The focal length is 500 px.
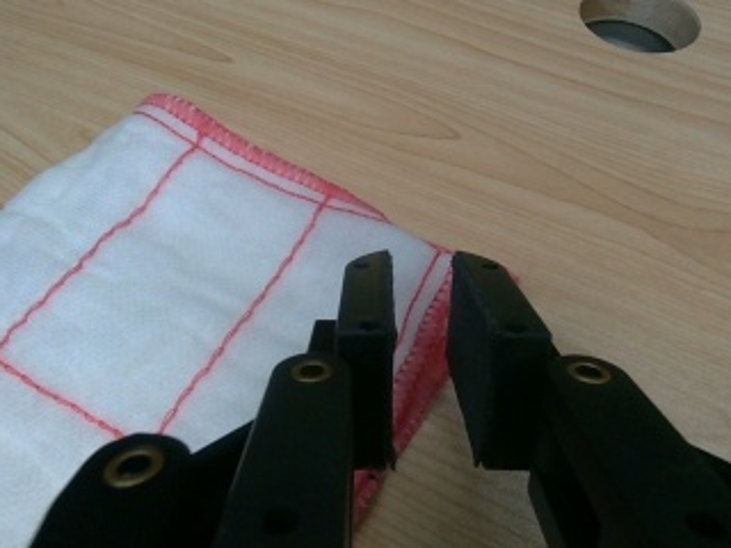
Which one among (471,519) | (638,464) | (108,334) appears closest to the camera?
(638,464)

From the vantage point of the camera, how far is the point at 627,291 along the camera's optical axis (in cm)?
14.3

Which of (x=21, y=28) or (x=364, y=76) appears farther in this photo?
(x=21, y=28)

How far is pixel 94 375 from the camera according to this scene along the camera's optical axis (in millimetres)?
132

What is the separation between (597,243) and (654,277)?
19 millimetres

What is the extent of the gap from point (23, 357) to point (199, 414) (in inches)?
2.10

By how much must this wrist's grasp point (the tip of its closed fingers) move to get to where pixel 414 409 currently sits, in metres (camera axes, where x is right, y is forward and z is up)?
(0.002, 0.010, -0.027)

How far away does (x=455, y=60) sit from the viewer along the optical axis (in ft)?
0.650

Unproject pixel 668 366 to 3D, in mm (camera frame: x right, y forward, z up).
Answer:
(81, 131, -25)

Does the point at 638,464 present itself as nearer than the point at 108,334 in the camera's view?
Yes

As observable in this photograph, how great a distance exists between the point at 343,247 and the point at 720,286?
0.112 metres

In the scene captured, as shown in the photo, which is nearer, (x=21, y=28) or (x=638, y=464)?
(x=638, y=464)

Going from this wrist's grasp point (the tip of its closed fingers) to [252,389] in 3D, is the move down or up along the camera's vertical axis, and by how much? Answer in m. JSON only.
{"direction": "down", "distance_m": 0.024}

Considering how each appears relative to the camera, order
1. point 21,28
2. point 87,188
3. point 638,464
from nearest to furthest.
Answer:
point 638,464 → point 87,188 → point 21,28

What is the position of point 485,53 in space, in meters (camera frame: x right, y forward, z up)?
(0.049, 0.200, 0.090)

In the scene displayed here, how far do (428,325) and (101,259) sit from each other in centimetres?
10.2

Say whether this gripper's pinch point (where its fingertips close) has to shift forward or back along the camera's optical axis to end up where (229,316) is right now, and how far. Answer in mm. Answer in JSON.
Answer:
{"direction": "forward", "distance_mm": 29}

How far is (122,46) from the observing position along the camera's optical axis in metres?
0.206

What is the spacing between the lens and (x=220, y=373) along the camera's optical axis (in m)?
0.132

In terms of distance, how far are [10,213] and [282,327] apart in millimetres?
101

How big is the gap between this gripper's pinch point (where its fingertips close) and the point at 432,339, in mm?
14

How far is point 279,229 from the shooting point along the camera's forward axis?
156 millimetres

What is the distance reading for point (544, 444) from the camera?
0.072m

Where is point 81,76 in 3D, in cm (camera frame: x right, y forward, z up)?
(-11.3, 19.7, 7.9)

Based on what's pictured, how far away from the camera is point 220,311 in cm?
14.2

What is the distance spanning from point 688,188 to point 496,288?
0.119 m

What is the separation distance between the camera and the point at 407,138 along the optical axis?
17.6cm
